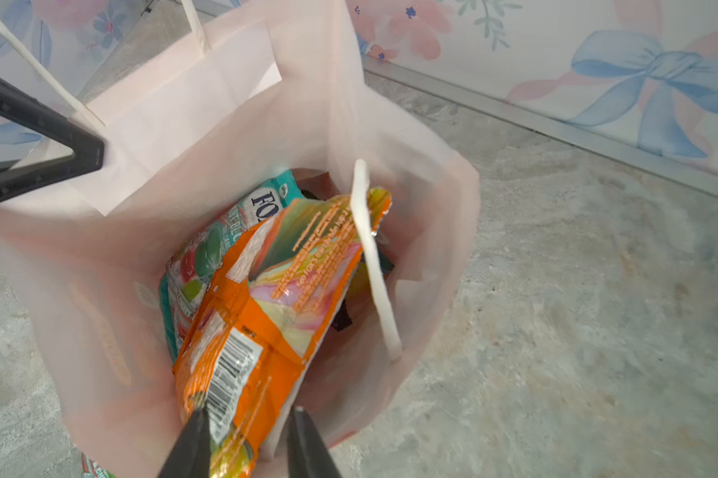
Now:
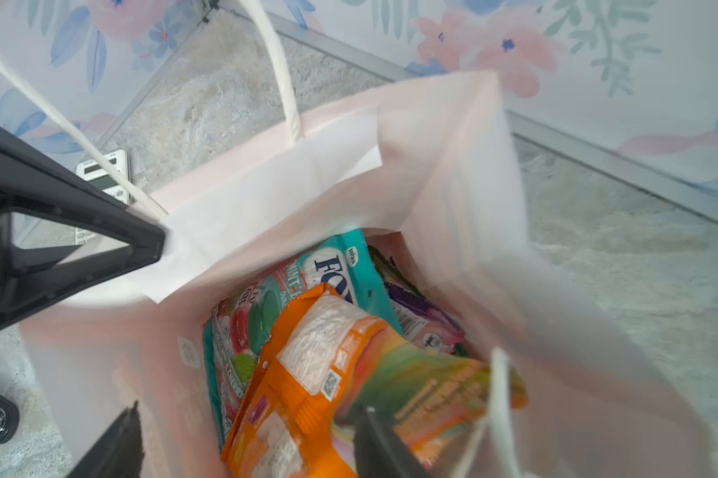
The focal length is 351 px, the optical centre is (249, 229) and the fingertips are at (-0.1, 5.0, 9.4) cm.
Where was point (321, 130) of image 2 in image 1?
[224, 44]
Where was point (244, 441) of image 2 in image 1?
[190, 345]
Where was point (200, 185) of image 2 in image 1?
[129, 96]
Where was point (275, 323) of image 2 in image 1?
[222, 254]
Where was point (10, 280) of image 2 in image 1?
out of view
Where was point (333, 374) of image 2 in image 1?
[256, 255]
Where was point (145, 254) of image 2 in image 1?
[87, 161]
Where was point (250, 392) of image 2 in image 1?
[200, 311]
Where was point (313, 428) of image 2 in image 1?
[237, 300]
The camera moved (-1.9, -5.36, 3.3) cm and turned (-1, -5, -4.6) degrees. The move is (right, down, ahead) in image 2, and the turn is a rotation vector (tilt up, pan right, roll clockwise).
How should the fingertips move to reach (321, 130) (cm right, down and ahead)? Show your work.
Same point in image 1: (224, 44)
Lens distortion: small, but non-square pixels can throw off triangulation
Depth by eye ≈ 14.1 cm
Right of the camera ≈ 2.9 cm
Down from the camera ≈ -3.7 cm
From the fingertips = (right, down, depth) − fingertips = (2.9, -3.7, 14.1) − (-0.1, 5.0, 9.4) = (3.0, -8.7, 4.7) cm
Is that point where the fingertips would close? no
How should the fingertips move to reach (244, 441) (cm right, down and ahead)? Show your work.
Same point in image 1: (190, 345)
Lens distortion: small
Corrected for the turn = (190, 345) rotated by (1, 5, 4.6) degrees = (213, 333)
Disparity in y = 333 − 441 = -108 px
Pixels from centre = 333 − 229 = 104 px
Depth = (focal length × move down − pixels from centre × move ahead) ÷ disparity = (351 × (-5.36) − 104 × 3.3) ÷ (-108) = (-1881.36 − 343.2) ÷ (-108) = -2224.56 ÷ (-108) = 20.6 cm
Right of the camera ≈ -0.3 cm
Down from the camera ≈ 11.7 cm
From the fingertips = (right, down, depth) − fingertips = (-0.3, 11.7, 20.6) − (-0.1, 5.0, 9.4) = (-0.2, 6.7, 11.2) cm
Is that point where the fingertips would close? no
